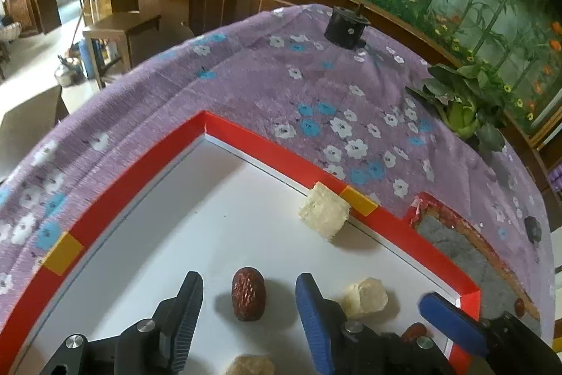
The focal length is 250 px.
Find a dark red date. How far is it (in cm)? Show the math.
Position in the image: (248, 299)
Edge pixels: (230, 294), (266, 294)
Span in the image = 266 − 230 = 36 px
Physical span ≈ 1.8 cm
Distance from the camera = focal length × physical span ÷ span in the image = 250 × 1.8 ÷ 36 = 12.5 cm
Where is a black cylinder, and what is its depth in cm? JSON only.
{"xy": [346, 29], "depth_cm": 29.0}
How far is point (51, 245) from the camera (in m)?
0.132
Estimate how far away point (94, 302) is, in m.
0.120
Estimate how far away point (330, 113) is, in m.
0.227
